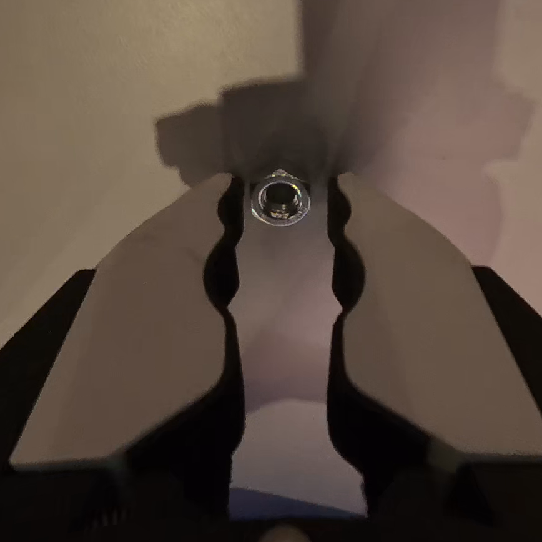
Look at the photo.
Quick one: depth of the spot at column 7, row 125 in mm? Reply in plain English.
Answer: About 134 millimetres.
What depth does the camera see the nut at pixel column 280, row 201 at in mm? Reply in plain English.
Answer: It's 143 millimetres away.
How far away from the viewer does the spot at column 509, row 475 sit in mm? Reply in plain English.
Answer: Approximately 65 millimetres.
